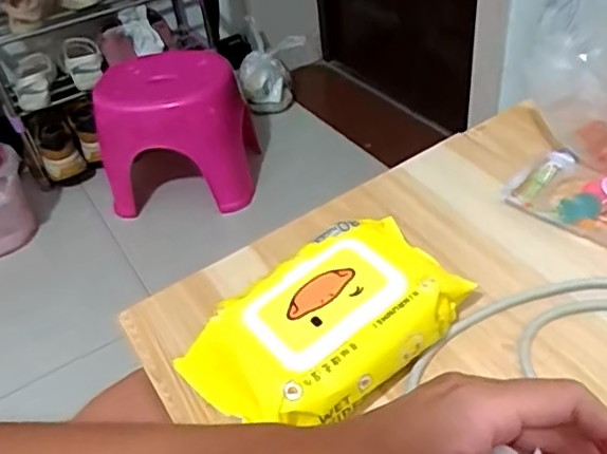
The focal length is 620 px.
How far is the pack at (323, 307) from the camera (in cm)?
40.0
